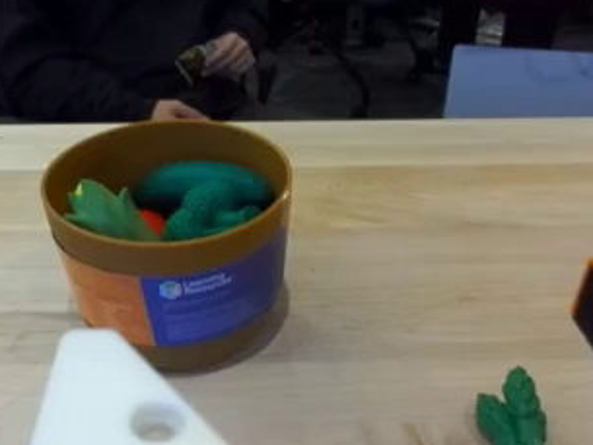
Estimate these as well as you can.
- is the bucket at 185,294 thinner than 0.2m across
(yes/no)
- Yes
- please estimate depth for the bucket at 185,294
A rough figure will do.
- Estimated at 0.36m.
